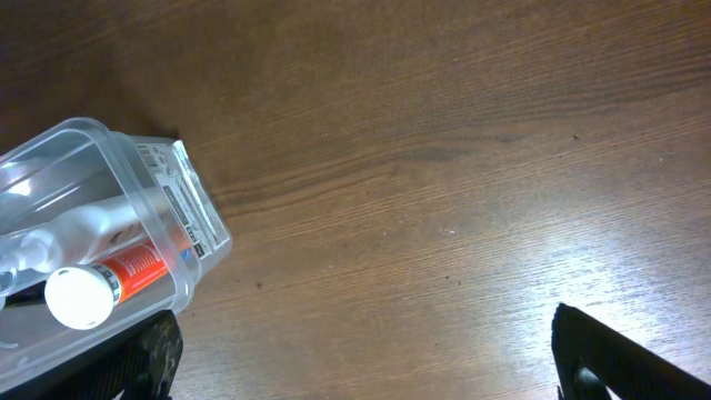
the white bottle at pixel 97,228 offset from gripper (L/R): Left by 158 mm
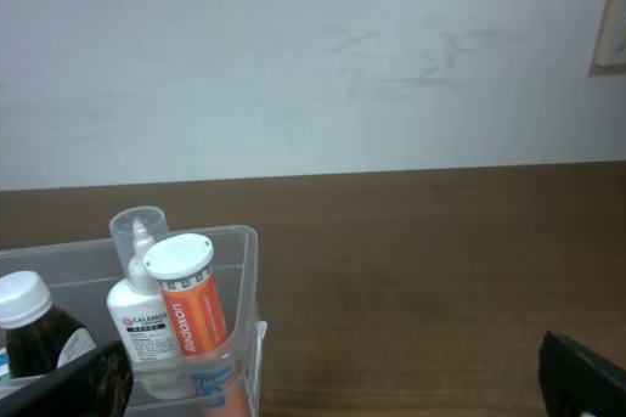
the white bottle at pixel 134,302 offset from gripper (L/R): Left by 110 mm
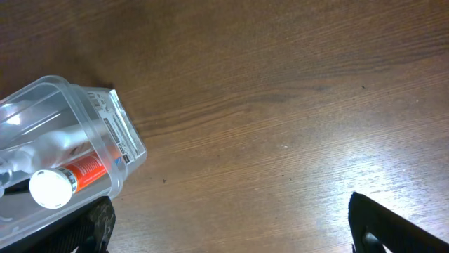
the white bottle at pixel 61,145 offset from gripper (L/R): Left by 159 mm
